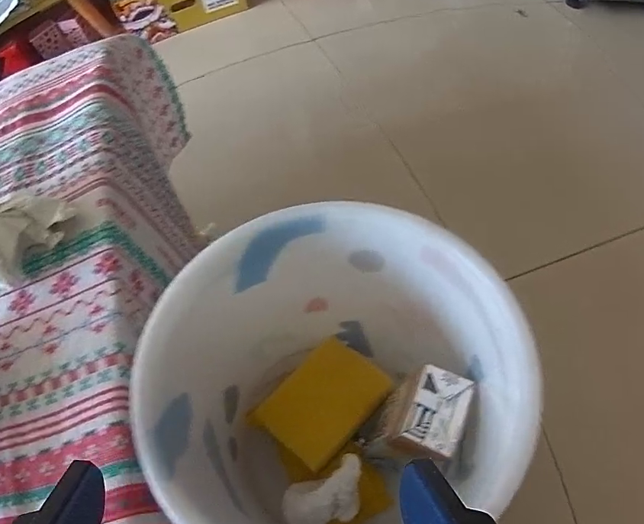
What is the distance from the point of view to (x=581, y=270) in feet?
1.826

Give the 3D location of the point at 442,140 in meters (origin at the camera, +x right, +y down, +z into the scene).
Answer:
(0.185, -0.187, 0.687)

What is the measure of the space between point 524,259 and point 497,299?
0.400 metres

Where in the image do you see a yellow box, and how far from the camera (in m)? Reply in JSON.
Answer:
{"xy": [320, 402], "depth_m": 0.325}

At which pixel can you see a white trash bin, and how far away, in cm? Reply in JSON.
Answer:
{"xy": [495, 295], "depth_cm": 21.6}

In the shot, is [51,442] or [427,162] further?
[427,162]

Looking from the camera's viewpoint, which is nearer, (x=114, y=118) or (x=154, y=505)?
(x=154, y=505)

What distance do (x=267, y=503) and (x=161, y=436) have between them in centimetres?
15.0

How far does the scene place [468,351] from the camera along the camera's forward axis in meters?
0.259

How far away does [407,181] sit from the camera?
2.138ft

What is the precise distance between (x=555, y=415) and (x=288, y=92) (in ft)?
2.093

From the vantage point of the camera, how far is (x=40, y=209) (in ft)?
0.782

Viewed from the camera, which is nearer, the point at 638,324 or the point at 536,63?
the point at 638,324

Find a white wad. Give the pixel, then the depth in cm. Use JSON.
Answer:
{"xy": [323, 497], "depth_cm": 28.9}

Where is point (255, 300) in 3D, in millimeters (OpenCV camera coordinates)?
(-40, 23, 281)

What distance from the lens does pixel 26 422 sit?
0.190 m

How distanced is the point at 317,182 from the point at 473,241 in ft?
0.758

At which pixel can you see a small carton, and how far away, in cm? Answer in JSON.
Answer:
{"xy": [434, 421], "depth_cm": 24.3}

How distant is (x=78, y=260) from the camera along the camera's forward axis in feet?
0.788

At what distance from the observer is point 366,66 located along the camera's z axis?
0.800 metres

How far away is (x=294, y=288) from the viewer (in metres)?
0.294
